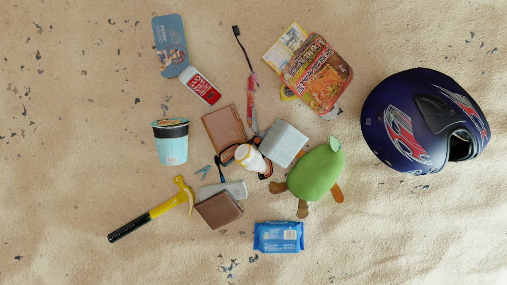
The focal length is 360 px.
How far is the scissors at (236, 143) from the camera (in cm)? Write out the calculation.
Opposite edges: (233, 104), (259, 177)
Real size across the view ≈ 22.8 cm
Size in pixels = √((259 - 233)² + (177 - 104)²) = 77 px
Depth = focal length · real size / size in pixels = 360 · 22.8 / 77 = 106.6 cm
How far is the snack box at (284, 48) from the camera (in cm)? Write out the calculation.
Opposite edges: (303, 29), (269, 66)
Real size across the view ≈ 14.4 cm
Size in pixels = √((303 - 269)² + (66 - 29)²) = 50 px
Depth = focal length · real size / size in pixels = 360 · 14.4 / 50 = 103.7 cm
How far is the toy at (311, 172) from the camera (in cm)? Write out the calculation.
Opposite edges: (269, 191), (344, 154)
Real size across the view ≈ 24.5 cm
Size in pixels = √((344 - 269)² + (191 - 154)²) = 84 px
Depth = focal length · real size / size in pixels = 360 · 24.5 / 84 = 105.0 cm
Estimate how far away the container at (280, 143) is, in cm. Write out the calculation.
Opposite edges: (293, 127), (270, 159)
Real size across the view ≈ 11.5 cm
Size in pixels = √((293 - 270)² + (159 - 127)²) = 39 px
Depth = focal length · real size / size in pixels = 360 · 11.5 / 39 = 106.2 cm
